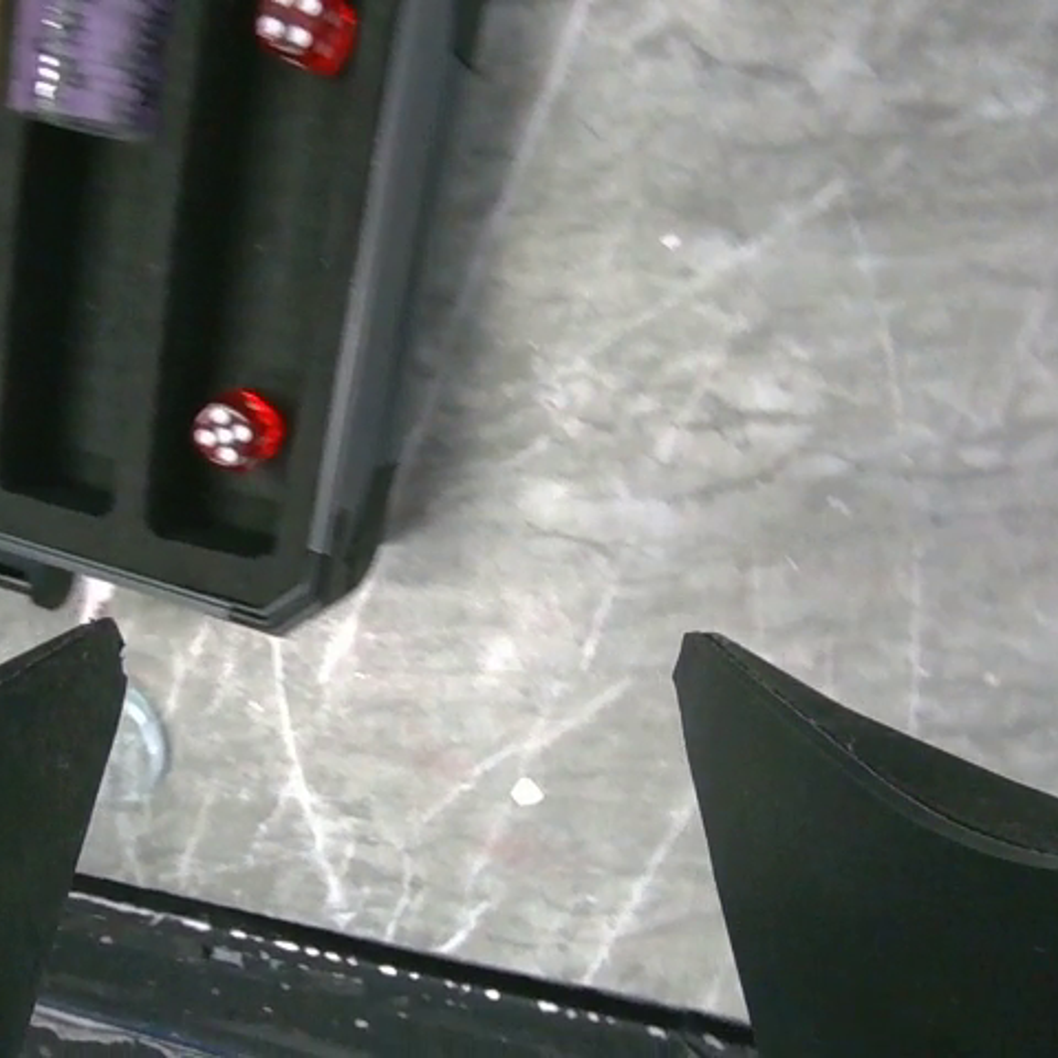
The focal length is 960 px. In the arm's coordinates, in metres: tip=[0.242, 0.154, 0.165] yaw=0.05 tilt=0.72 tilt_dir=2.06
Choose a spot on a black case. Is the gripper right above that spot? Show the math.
Black case: pixel (197, 254)
Where the gripper would land: (595, 474)
Offset right in the image ≈ -0.099 m
Offset up in the image ≈ 0.064 m
Image right, in the arm's axes = (cos(yaw), sin(yaw)) = (cos(0.05), sin(0.05)) = (0.999, 0.050)
Image up, in the arm's axes = (-sin(yaw), cos(yaw)) = (-0.050, 0.999)
Move = offset right · image right + offset up · image up = -0.099 · (0.999, 0.050) + 0.064 · (-0.050, 0.999) = (-0.102, 0.059) m
Target = tip + move = (0.242, 0.154) + (-0.102, 0.059) = (0.140, 0.213) m
Distance to move = √((-0.102)² + 0.059²) = 0.118 m
Lined up (within 0.02 m)? 0.118 ≥ 0.02, so no
